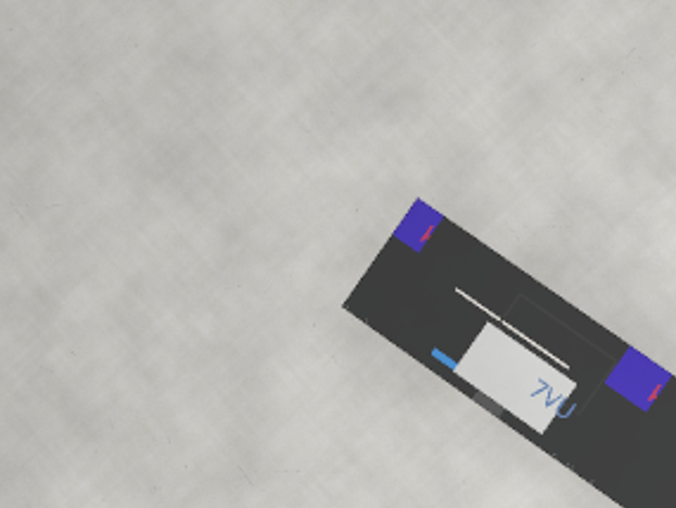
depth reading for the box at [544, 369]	715 millimetres.
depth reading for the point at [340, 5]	811 millimetres.
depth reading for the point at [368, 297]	730 millimetres.
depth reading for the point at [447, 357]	722 millimetres.
